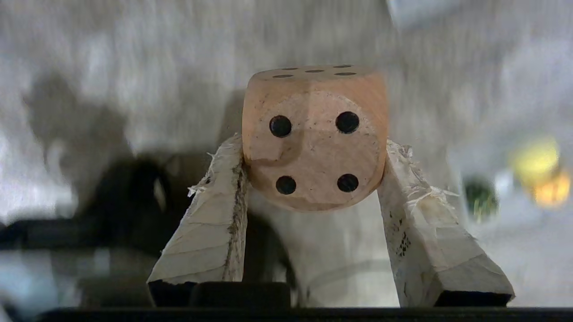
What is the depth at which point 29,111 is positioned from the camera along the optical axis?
1.672 ft

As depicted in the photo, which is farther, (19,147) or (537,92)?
(19,147)

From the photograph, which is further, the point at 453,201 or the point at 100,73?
the point at 453,201

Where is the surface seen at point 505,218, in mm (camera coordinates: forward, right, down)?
(558, 425, 110)

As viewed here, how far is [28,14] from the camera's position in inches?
16.65

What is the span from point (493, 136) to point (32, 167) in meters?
0.865

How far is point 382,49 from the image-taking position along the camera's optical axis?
16.21 inches

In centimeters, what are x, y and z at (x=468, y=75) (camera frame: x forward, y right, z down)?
(42.2, 26.6, -12.9)

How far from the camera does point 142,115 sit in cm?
49.7

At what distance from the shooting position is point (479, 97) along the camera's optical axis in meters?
0.439

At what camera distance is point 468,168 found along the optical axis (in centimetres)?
50.4

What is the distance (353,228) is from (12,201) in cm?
75.2

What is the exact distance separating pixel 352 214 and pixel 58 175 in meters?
0.605

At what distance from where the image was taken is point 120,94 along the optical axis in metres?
0.480

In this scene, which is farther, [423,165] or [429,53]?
[423,165]

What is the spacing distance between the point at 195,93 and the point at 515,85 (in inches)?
19.39

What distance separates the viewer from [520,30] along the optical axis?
38.7 cm
